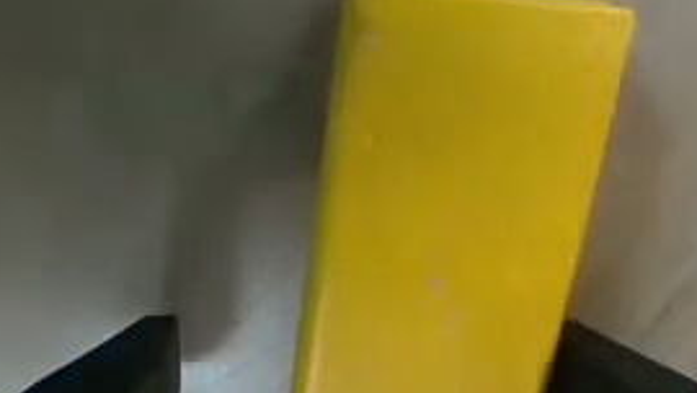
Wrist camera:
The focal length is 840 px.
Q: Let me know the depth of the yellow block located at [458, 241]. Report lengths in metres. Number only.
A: 0.091
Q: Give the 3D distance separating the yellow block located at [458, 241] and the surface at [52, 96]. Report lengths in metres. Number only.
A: 0.051
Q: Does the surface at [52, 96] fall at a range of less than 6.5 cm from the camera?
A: no
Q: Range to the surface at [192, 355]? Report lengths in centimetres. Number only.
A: 10.8
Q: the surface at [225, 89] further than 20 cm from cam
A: no
